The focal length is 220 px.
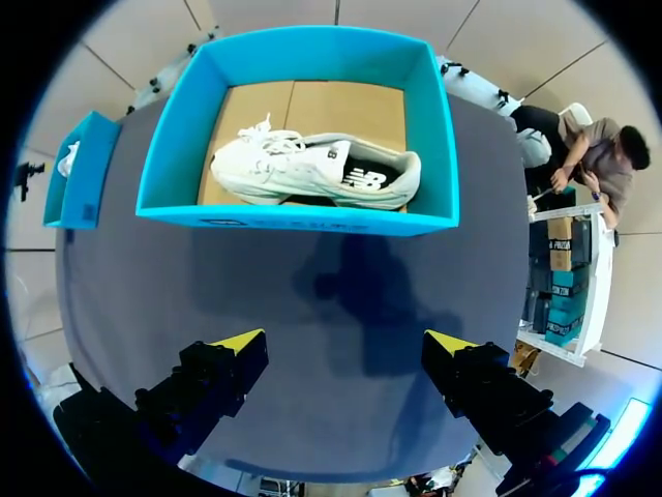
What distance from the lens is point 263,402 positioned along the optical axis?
1.052 ft

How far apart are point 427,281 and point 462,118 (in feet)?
1.16

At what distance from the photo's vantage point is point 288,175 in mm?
223

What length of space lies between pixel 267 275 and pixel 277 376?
178mm

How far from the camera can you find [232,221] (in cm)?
23.4

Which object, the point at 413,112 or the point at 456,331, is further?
the point at 456,331

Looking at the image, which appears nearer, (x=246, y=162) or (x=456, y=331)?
(x=246, y=162)

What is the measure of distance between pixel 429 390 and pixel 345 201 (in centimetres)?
38.1

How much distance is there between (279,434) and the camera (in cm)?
32.3

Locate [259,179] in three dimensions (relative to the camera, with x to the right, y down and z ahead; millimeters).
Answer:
(-106, -93, 244)

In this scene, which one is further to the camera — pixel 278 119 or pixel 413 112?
pixel 278 119

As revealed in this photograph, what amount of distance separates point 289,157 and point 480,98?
1.90 metres

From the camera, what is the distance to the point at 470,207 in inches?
13.70

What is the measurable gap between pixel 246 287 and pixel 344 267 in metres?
0.16

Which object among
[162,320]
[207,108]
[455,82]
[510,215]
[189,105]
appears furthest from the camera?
[455,82]

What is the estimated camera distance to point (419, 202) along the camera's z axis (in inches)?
11.27

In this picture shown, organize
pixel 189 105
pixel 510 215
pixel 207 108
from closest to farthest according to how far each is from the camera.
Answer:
pixel 189 105 < pixel 207 108 < pixel 510 215

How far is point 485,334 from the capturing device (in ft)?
1.16

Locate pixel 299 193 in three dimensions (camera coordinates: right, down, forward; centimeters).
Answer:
(-5.4, -7.3, 24.8)

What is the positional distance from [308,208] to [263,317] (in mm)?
219

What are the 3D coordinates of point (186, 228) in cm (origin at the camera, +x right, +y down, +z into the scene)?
(-27.9, -4.6, 30.8)

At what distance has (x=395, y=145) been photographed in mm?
328

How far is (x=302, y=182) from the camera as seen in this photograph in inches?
8.90
